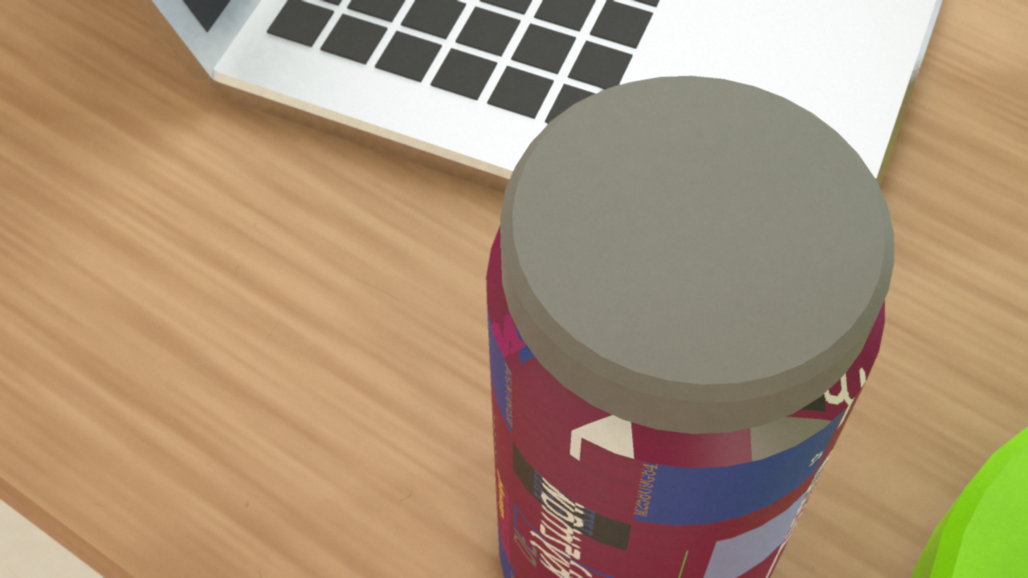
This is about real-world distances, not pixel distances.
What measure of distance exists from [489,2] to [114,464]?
185mm

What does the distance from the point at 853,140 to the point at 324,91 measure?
0.530 ft

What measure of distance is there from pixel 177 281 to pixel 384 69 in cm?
9.1

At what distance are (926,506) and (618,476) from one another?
0.519 feet

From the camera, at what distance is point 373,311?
0.376 meters

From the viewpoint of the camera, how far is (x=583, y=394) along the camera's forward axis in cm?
20.6

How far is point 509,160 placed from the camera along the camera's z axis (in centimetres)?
38.8

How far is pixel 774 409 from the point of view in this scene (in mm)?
201

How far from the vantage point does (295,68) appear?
0.407 metres

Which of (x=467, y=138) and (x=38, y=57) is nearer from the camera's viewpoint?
(x=467, y=138)

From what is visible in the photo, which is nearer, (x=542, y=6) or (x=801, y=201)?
(x=801, y=201)

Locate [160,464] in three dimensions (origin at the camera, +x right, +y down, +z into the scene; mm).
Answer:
(-95, 47, 351)

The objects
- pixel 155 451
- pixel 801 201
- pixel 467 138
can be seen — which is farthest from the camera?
pixel 467 138

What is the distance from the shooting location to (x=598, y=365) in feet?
0.646

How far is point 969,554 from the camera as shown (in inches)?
11.83

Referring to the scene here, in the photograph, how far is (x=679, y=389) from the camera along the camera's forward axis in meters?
0.194

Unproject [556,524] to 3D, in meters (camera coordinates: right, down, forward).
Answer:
(0.008, 0.045, 0.251)

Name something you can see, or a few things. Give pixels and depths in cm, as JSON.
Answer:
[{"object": "jar", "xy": [677, 329], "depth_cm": 19.9}]
